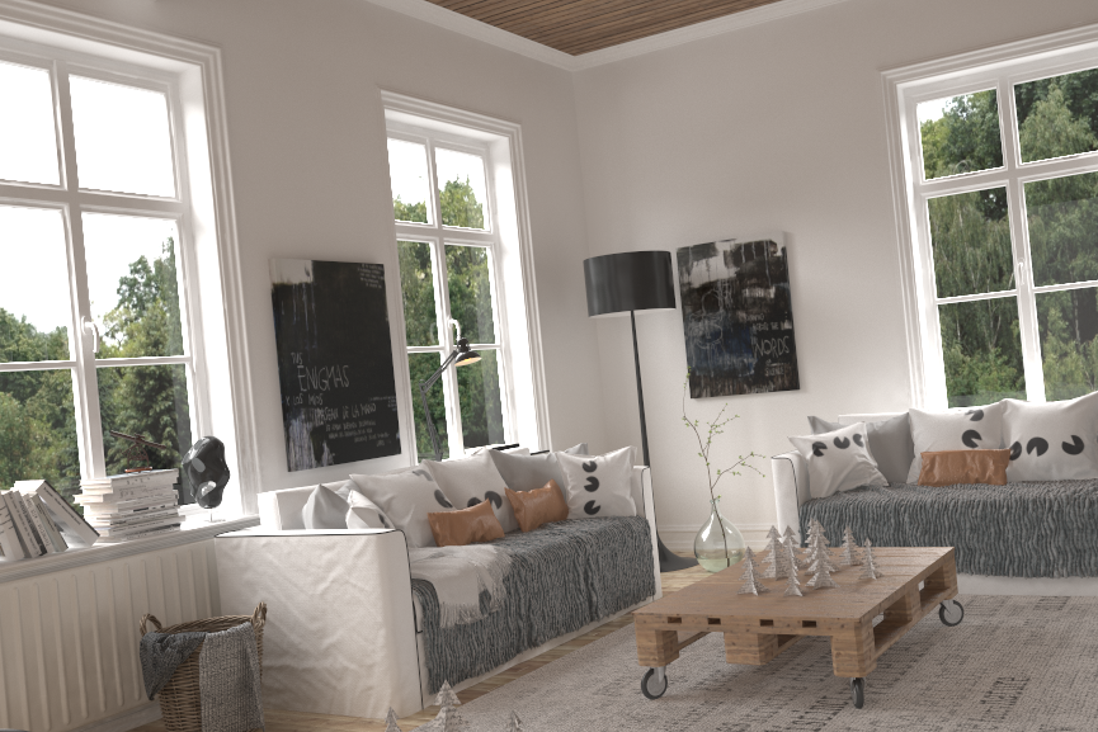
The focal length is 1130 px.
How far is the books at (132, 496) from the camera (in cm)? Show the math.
Endpoints: (76, 496), (176, 495)
Physical span: about 37.6 cm
Apparent span = sqrt((176 - 76)^2 + (496 - 495)^2) = 100 px
Distance from the camera = focal length * physical span / apparent span = 1130 * 37.6 / 100 = 424.9 cm
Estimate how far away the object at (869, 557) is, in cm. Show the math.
Endpoints: (870, 540), (866, 579)
Physical span: about 13.7 cm
Apparent span = sqrt((870 - 866)^2 + (579 - 540)^2) = 39 px
Distance from the camera = focal length * physical span / apparent span = 1130 * 13.7 / 39 = 396.9 cm
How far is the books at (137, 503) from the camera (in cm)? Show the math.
Endpoints: (83, 507), (177, 498)
Physical span: about 34.9 cm
Apparent span = sqrt((177 - 83)^2 + (507 - 498)^2) = 94 px
Distance from the camera = focal length * physical span / apparent span = 1130 * 34.9 / 94 = 419.5 cm
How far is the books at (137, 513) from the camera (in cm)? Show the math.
Endpoints: (86, 515), (178, 509)
Physical span: about 34.3 cm
Apparent span = sqrt((178 - 86)^2 + (515 - 509)^2) = 92 px
Distance from the camera = focal length * physical span / apparent span = 1130 * 34.3 / 92 = 421.3 cm
